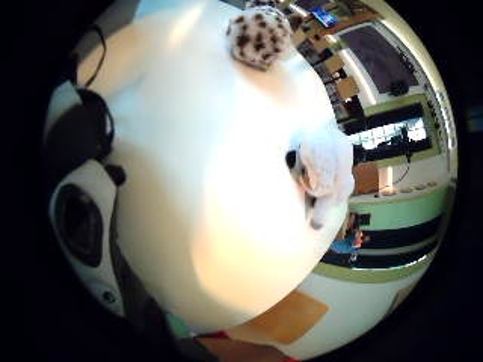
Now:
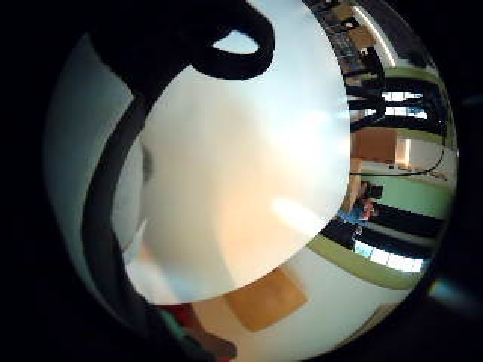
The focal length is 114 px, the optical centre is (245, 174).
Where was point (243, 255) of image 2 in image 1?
[323, 230]
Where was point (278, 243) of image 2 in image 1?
[329, 228]
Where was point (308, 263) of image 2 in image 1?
[314, 287]
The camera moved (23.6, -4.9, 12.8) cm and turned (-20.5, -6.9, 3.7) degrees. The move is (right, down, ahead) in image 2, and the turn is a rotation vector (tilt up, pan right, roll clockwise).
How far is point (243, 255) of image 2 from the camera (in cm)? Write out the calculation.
In image 1: (323, 230)
Lens distortion: too large to triangulate
Depth ≈ 11.4 cm
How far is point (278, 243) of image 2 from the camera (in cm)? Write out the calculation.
In image 1: (329, 228)
Lens distortion: too large to triangulate
Depth ≈ 13.5 cm
